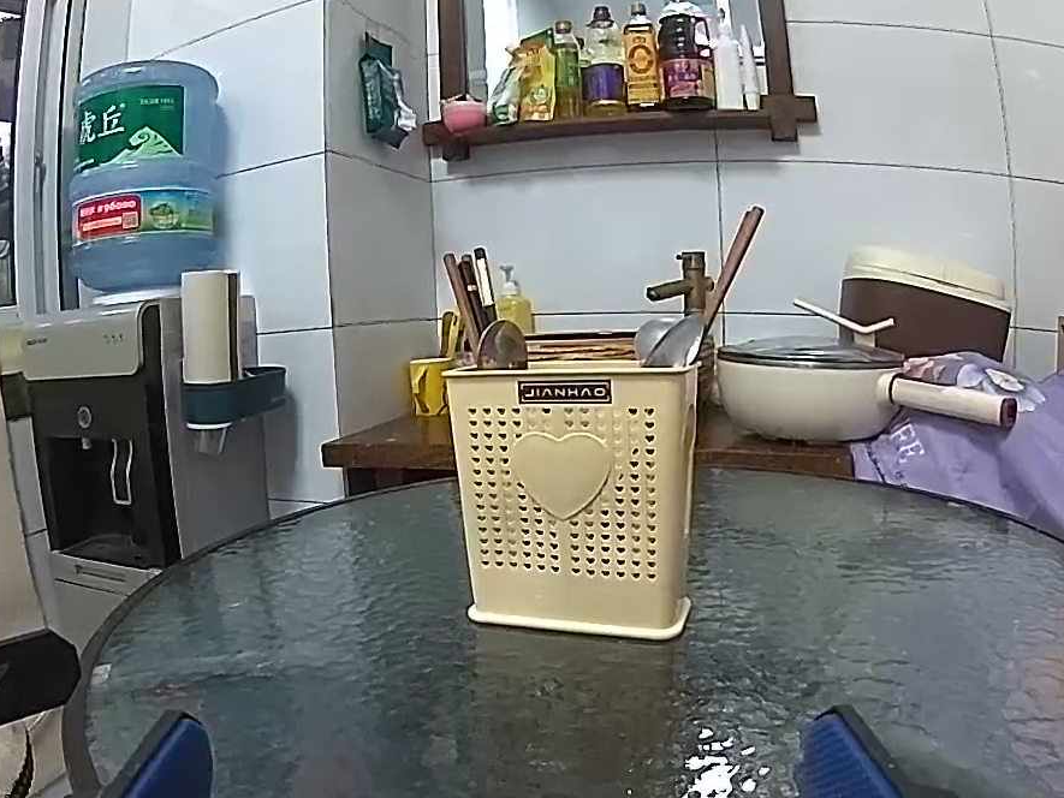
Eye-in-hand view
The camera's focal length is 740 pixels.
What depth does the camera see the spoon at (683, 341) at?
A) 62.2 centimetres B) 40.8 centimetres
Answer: B
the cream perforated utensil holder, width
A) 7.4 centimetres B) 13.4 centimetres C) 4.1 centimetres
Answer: B
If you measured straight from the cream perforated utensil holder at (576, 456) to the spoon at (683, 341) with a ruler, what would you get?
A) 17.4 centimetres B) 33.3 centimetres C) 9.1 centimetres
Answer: C
